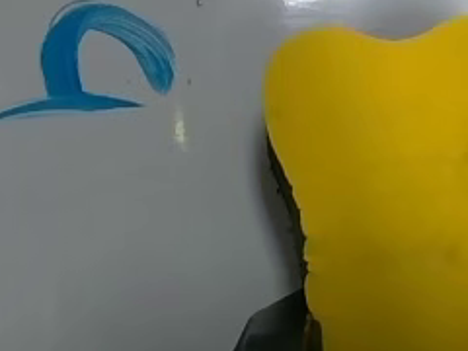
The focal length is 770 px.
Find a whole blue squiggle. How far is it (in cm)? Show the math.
Location: (84, 16)
Edges: (65, 6), (77, 111)
Apparent size = sqrt((77 - 65)^2 + (111 - 6)^2) = 106 px
Real size ≈ 1.3 cm
Depth = focal length * real size / apparent size = 770 * 1.3 / 106 = 9.4 cm
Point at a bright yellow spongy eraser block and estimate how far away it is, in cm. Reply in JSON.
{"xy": [408, 143], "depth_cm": 8.5}
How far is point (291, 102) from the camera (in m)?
0.09
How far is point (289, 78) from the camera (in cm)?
8.6
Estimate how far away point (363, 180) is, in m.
0.09
